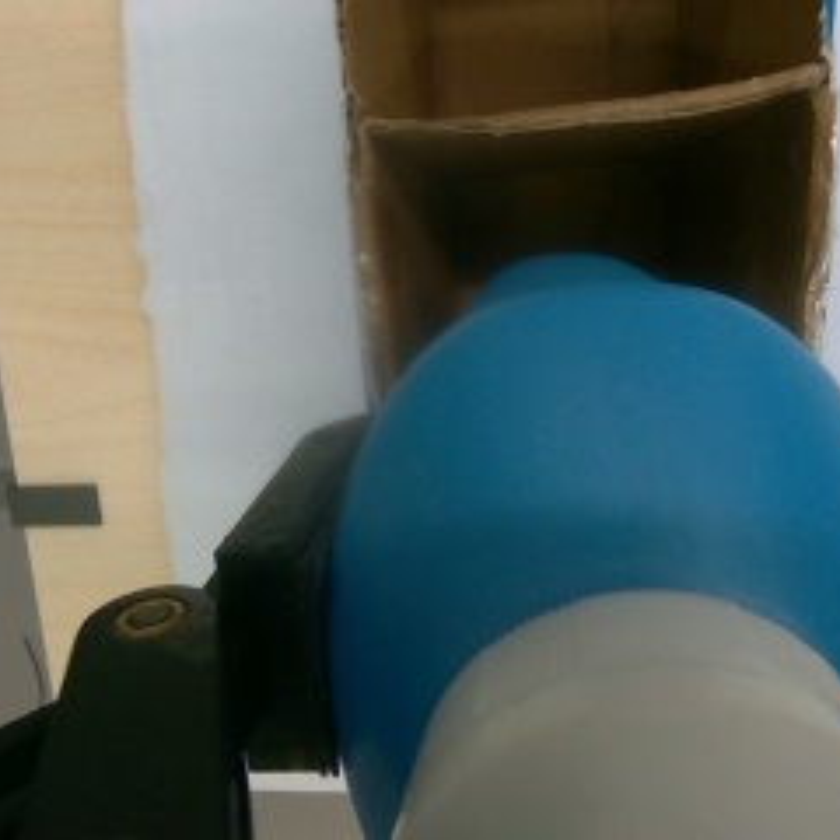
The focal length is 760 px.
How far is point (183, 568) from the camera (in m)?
0.368
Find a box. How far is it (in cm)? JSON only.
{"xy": [610, 127], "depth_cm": 16.9}
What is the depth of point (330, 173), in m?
0.320
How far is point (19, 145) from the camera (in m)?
0.333
